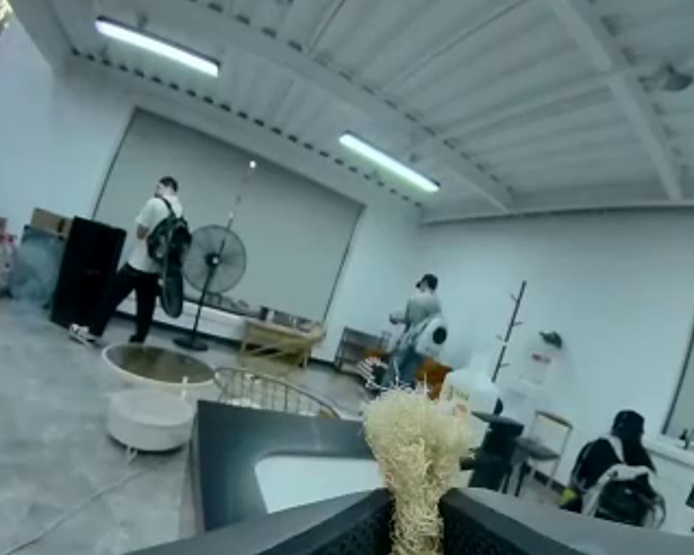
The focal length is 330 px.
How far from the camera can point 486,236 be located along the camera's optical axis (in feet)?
13.278

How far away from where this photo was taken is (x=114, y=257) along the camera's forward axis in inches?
123.92

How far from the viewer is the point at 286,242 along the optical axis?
15.843ft

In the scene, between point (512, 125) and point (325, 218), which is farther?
point (325, 218)

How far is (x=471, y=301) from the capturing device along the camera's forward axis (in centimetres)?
385.7

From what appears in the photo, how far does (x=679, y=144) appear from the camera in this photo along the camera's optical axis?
5.553ft

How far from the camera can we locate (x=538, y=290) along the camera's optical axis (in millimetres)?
3123

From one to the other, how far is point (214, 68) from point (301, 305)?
3.203m

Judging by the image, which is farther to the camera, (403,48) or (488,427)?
(403,48)

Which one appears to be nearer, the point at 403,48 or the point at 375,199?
the point at 403,48

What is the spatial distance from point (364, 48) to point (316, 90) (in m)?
0.728

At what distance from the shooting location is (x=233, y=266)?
13.056ft

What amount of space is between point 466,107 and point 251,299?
11.864 feet

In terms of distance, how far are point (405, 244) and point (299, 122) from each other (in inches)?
94.25

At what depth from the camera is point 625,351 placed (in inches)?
84.81

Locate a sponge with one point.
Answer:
(405, 449)

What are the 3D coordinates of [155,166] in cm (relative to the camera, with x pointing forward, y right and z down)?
(417.5, -253.1, -149.2)

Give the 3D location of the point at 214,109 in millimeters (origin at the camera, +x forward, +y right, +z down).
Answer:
(4256, -1803, -2247)
